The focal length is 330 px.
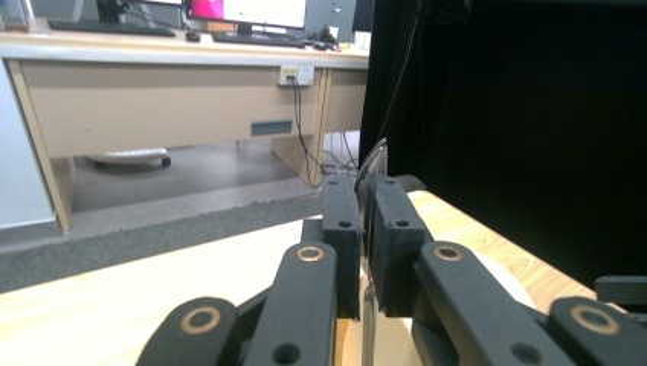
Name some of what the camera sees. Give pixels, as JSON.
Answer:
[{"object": "thin metal-looking handle", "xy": [370, 162]}]

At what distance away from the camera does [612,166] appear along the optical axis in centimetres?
102.1

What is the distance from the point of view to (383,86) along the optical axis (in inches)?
59.15

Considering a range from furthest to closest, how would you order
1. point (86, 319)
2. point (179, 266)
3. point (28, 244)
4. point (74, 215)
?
1. point (74, 215)
2. point (28, 244)
3. point (179, 266)
4. point (86, 319)

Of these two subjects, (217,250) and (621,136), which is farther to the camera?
(621,136)

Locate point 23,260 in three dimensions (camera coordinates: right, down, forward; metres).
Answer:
(-1.080, 0.277, 1.183)

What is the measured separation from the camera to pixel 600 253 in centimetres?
108.2

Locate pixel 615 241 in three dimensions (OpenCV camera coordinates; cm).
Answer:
(92.6, 18.6, 104.2)

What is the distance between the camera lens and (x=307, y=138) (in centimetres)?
180.5

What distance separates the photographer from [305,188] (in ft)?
6.20

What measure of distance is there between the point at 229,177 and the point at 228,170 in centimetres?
10.2

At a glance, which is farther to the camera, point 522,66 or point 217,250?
point 522,66

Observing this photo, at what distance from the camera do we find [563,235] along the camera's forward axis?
1.17 meters

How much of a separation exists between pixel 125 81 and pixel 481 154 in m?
1.44

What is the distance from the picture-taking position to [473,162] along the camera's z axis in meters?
1.46

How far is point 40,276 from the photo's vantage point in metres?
1.12

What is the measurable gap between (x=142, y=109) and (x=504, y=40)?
1.42 m

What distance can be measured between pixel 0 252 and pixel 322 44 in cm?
163.1
